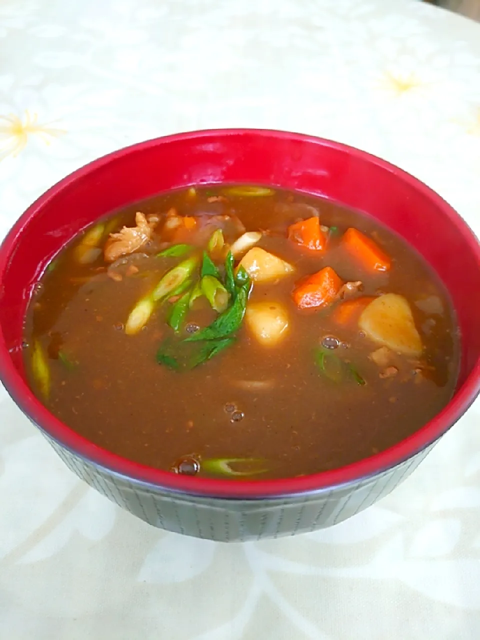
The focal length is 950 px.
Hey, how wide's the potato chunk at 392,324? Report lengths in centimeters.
1.7 centimeters

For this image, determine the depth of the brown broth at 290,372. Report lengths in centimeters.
31.2 centimeters

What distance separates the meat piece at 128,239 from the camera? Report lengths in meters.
0.352 meters

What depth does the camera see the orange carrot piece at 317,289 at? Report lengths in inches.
13.2 inches

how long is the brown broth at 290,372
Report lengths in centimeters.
14.0 centimeters

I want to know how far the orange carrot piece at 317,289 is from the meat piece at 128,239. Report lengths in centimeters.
7.4 centimeters

